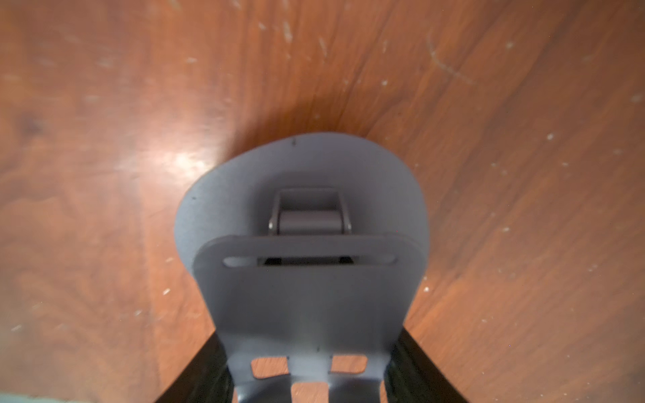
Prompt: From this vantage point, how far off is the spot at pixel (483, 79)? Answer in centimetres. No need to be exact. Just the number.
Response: 7

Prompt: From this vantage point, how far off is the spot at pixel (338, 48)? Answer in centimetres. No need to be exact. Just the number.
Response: 6

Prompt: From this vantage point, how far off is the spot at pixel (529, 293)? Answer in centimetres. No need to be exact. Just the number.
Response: 12

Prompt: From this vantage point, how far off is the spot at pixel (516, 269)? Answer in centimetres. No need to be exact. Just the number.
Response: 11

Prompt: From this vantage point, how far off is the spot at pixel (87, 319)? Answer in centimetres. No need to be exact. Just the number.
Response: 12

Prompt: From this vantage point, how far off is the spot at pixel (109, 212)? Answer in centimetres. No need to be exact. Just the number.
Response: 9

